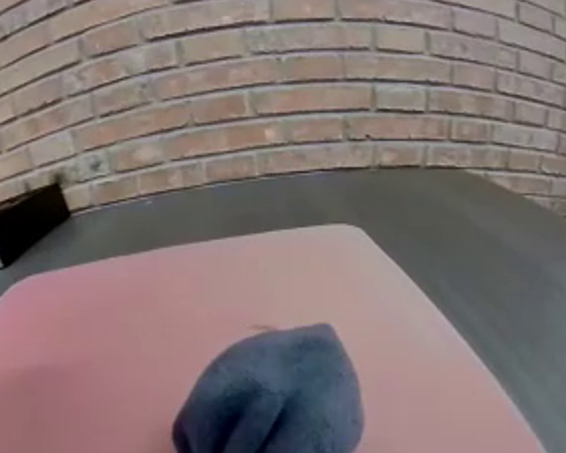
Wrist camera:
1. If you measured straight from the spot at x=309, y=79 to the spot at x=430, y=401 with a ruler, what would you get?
approx. 61.9 centimeters
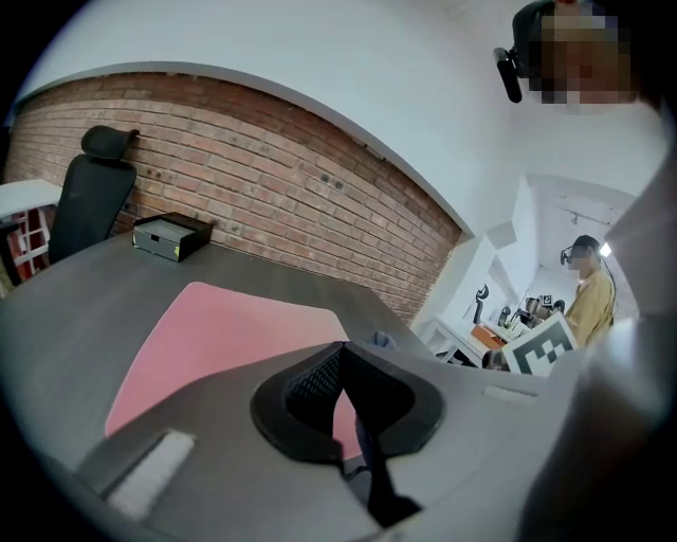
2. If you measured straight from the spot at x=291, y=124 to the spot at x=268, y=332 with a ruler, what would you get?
approx. 78.7 centimeters
